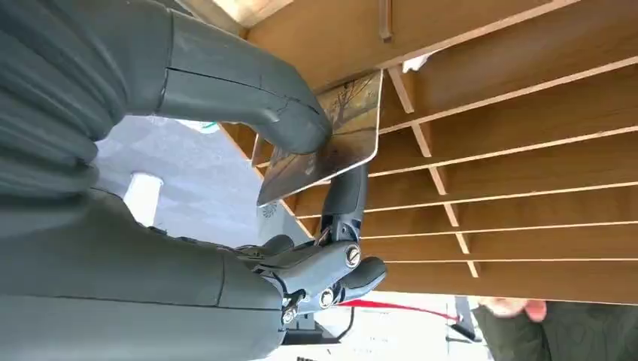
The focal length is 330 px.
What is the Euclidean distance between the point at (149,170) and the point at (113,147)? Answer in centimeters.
38 cm.
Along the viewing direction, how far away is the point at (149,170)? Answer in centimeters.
265 cm.
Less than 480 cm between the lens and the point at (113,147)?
Yes.
